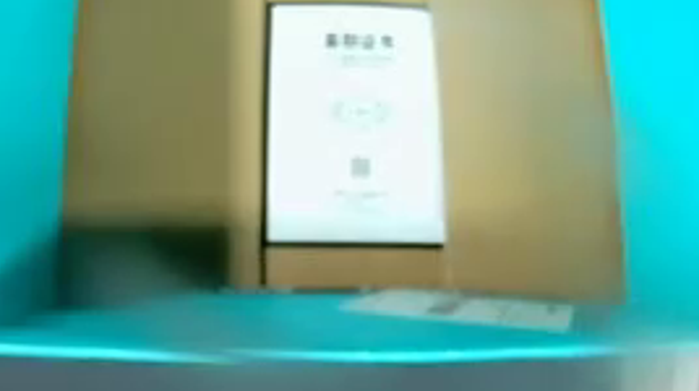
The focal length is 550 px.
the white sheet, width
11.2 cm
